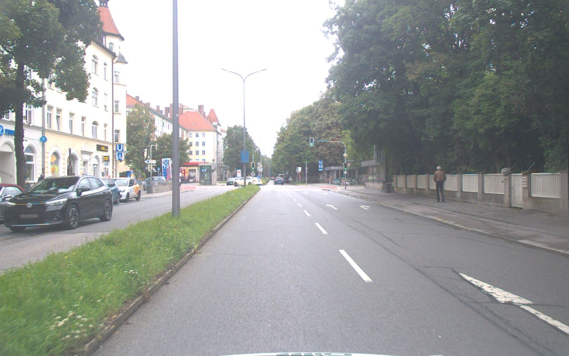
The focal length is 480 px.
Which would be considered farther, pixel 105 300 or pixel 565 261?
pixel 565 261

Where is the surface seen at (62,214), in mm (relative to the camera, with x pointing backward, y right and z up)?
(-14453, -6843, -1118)

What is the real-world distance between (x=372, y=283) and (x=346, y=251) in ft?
9.65

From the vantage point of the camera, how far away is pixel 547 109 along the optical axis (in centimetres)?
1662

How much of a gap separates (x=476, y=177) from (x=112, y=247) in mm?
21698

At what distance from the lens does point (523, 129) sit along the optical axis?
24.5 meters

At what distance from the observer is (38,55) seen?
20.7 meters

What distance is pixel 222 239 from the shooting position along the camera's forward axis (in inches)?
459

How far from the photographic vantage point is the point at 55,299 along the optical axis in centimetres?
441

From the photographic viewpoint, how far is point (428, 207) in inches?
935

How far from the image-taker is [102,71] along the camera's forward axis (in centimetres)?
5526

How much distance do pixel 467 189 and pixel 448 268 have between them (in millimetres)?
19319

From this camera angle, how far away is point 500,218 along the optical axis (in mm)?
17400

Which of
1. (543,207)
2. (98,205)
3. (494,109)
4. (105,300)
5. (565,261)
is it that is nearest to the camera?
(105,300)

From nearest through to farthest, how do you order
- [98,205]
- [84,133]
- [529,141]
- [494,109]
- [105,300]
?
[105,300] < [98,205] < [494,109] < [529,141] < [84,133]

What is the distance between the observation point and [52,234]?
530 inches

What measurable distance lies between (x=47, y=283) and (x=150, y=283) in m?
1.38

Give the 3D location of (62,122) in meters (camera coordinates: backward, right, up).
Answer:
(-44.76, -21.16, 4.72)

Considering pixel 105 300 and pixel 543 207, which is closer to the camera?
pixel 105 300

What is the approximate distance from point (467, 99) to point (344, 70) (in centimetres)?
968

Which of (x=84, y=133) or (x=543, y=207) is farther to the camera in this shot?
(x=84, y=133)

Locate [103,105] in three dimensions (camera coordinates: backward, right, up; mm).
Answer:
(-55100, -21420, 7600)

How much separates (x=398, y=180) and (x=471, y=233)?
2656cm
